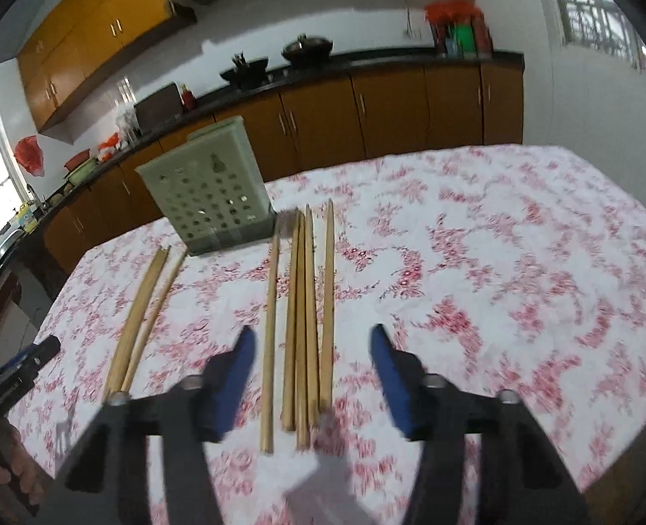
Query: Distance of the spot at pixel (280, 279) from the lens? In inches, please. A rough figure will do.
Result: Around 10 inches.
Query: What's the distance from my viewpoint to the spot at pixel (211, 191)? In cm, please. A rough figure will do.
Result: Around 28 centimeters.
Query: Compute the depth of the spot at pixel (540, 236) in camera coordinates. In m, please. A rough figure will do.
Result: Around 0.22 meters.
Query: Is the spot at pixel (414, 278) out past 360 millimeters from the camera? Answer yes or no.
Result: No.
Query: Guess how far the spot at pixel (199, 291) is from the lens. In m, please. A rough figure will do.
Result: Around 0.28 meters.
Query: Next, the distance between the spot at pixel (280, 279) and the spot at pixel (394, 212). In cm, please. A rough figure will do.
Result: Around 16 centimeters.
